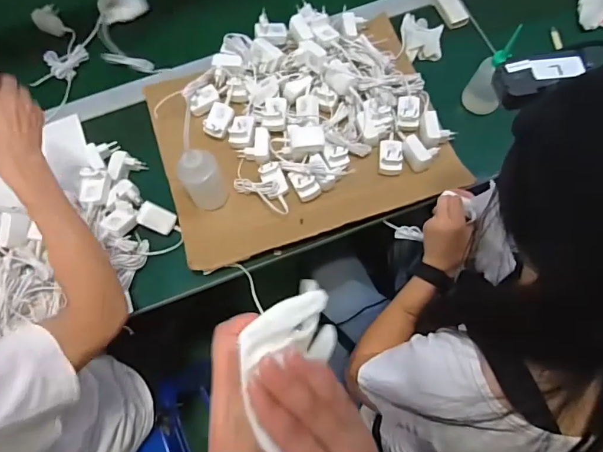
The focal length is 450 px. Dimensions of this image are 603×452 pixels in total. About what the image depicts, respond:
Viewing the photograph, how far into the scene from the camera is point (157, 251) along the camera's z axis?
0.762m

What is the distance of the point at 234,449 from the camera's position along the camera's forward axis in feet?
1.007

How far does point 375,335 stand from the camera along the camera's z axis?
665 millimetres

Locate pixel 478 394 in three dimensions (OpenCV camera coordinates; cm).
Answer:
(16.5, 15.7, 41.6)

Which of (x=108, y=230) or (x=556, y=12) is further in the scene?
(x=556, y=12)

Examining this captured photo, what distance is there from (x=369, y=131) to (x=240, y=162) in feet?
0.777

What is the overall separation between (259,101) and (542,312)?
0.590 metres

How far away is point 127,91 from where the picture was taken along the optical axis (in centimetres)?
87.9

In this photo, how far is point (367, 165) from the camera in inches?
31.64

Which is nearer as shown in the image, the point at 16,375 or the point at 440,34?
the point at 16,375

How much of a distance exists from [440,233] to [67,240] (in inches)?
19.25

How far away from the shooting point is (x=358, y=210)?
821 millimetres

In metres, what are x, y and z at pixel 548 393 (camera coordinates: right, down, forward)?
(0.221, 0.150, 0.399)

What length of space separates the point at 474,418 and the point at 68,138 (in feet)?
2.622

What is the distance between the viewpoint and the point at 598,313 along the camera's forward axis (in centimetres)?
38.4

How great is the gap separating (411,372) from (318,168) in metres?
0.408

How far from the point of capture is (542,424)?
0.409m

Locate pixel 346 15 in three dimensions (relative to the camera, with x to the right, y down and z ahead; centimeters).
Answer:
(8.7, -40.8, 87.3)

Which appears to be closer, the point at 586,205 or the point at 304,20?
the point at 586,205

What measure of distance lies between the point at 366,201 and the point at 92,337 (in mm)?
498

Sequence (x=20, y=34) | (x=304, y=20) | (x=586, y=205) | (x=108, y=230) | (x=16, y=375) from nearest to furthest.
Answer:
1. (x=586, y=205)
2. (x=16, y=375)
3. (x=108, y=230)
4. (x=304, y=20)
5. (x=20, y=34)

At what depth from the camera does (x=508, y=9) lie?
0.936 metres

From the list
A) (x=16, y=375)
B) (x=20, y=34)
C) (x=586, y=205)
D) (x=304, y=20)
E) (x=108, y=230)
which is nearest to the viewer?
(x=586, y=205)
